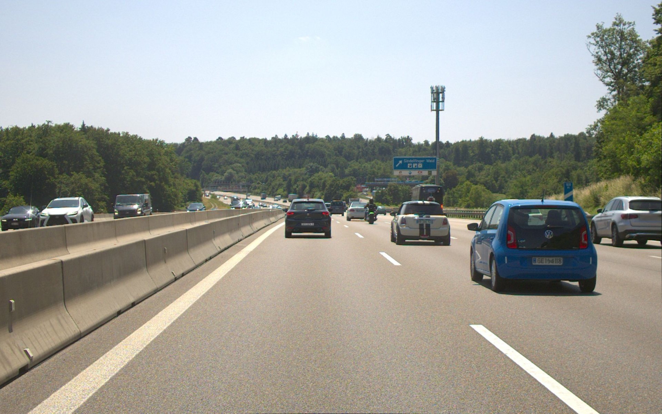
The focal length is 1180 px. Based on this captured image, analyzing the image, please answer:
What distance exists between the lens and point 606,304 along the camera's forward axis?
54.3 ft

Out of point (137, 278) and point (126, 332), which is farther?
point (137, 278)

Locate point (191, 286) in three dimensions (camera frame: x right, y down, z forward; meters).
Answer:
(-2.24, 1.36, 19.20)

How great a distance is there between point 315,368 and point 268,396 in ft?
4.70

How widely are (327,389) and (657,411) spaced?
8.23ft

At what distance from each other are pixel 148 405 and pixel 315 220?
108 feet

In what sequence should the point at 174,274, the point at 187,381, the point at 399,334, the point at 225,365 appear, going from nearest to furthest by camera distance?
the point at 187,381
the point at 225,365
the point at 399,334
the point at 174,274

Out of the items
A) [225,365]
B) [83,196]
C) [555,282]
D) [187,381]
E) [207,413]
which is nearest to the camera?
[207,413]

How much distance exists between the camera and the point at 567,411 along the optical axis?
828cm

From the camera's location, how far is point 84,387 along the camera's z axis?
30.3ft

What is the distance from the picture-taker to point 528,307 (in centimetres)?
1599

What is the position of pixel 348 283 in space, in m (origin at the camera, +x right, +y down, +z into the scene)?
(0.34, 1.37, 20.19)

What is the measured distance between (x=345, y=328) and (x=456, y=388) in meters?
4.08

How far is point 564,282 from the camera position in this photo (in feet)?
55.7

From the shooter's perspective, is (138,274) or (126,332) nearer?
(126,332)

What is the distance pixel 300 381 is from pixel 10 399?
7.44ft

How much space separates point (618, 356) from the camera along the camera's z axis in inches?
443

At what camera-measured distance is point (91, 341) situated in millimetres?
11997

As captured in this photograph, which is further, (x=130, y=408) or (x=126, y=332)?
(x=126, y=332)

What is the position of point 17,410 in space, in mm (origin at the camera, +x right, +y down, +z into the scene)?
(-2161, 1435, 8209)

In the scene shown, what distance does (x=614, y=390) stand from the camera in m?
9.25

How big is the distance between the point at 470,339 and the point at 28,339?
183 inches

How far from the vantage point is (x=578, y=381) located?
9788 millimetres
